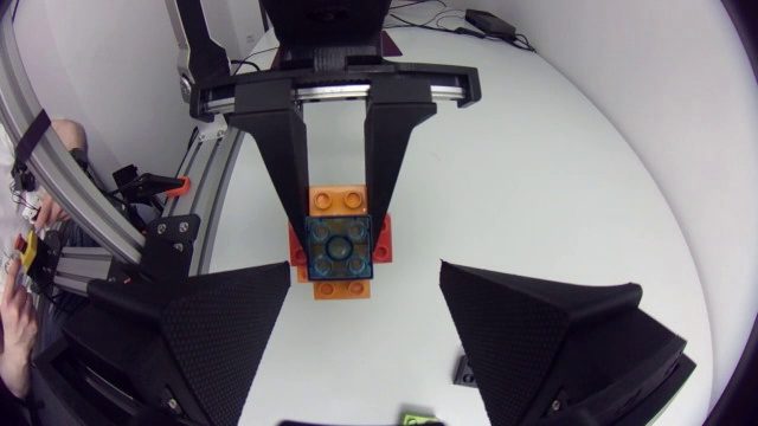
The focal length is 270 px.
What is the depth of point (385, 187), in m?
0.129
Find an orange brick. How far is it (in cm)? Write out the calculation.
Position in the image: (329, 290)
Opposite edges: (314, 289), (370, 289)
Size in the image = 370 − 314 = 56 px
Physical size ≈ 2.9 cm
Depth = focal length × physical size / size in the image = 270 × 2.9 / 56 = 14.0 cm
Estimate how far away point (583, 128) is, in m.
0.448
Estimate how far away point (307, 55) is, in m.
0.108
